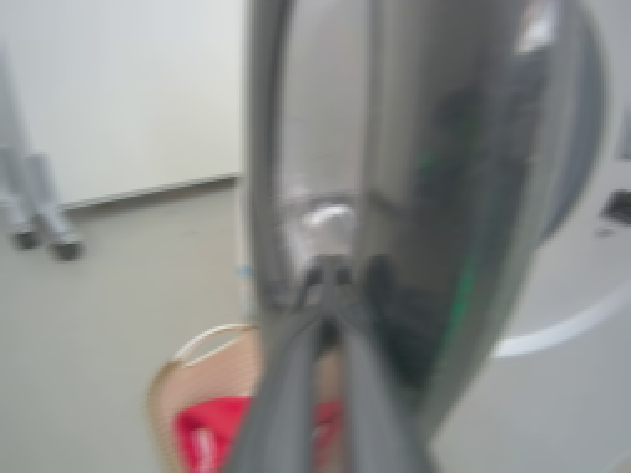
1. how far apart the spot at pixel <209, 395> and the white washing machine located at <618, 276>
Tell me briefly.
480 mm
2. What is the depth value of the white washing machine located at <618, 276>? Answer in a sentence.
That's 214 mm.
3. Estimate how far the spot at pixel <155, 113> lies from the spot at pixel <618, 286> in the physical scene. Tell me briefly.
Around 1078 mm.
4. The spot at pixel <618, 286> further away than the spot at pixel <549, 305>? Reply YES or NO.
NO
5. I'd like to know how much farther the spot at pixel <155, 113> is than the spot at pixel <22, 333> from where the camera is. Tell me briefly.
Roughly 365 mm farther from the camera.
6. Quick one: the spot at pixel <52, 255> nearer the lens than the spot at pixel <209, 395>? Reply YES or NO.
NO
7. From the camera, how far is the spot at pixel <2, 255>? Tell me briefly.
About 765 mm.
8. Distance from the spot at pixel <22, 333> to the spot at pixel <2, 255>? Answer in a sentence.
They're about 319 mm apart.
